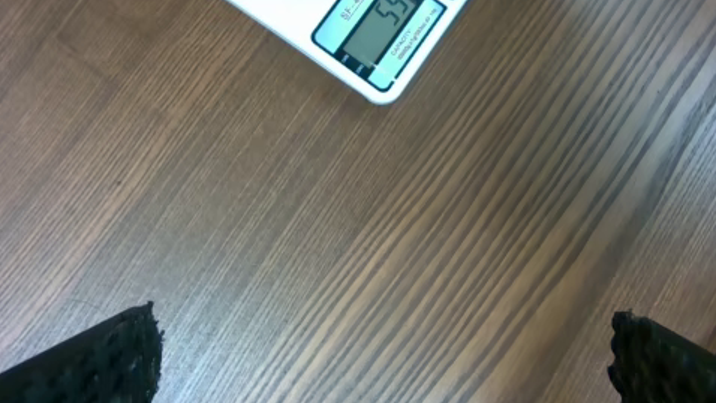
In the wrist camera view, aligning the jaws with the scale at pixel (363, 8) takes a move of 2.0 cm to the left and 2.9 cm up.
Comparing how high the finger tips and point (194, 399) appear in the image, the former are higher.
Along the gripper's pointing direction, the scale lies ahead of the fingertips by 22.6 cm.
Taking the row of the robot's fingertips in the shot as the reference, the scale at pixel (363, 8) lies above it.
